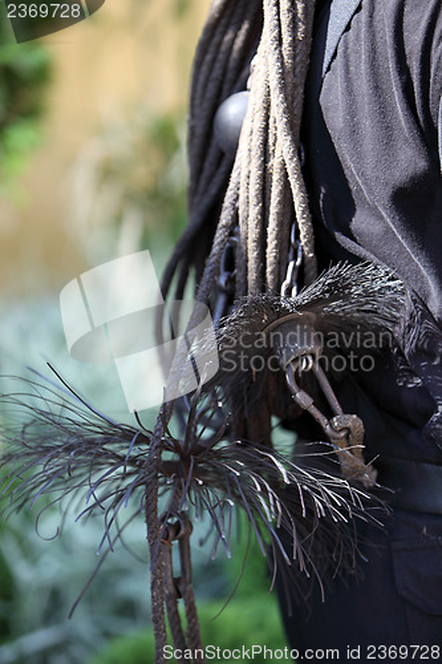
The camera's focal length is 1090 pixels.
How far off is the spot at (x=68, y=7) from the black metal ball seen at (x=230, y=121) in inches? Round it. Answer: 12
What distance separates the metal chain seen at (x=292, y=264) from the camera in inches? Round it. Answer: 44
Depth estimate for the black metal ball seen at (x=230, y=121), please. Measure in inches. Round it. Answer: 46
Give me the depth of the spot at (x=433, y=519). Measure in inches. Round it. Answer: 43
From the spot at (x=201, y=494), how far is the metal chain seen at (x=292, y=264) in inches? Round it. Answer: 10
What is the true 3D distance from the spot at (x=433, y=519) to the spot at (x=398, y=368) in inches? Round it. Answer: 6
